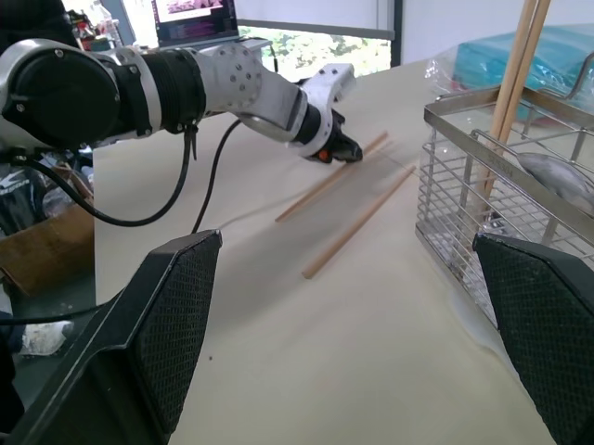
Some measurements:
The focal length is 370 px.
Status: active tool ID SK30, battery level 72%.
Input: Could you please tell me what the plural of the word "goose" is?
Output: The plural of "goose" is "geese".
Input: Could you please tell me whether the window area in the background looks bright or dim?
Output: The window area in the background looks very bright.
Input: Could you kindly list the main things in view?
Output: Robot arm, wooden sticks, wire basket, table, gripper fingers, laptop, blue plastic package
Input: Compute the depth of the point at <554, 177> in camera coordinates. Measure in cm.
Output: 18.2 centimetres
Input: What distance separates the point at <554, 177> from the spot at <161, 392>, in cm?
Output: 19.9 centimetres
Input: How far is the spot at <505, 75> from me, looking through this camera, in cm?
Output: 27.4 centimetres
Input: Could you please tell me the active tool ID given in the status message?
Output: SK30
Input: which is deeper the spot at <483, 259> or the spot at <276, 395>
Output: The spot at <276, 395>
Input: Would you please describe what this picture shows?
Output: A robot arm reaches over a pale table with two wooden sticks lying on it, next to a wire basket holding more sticks and a shiny metal item, with dark gripper fingers in the foreground.
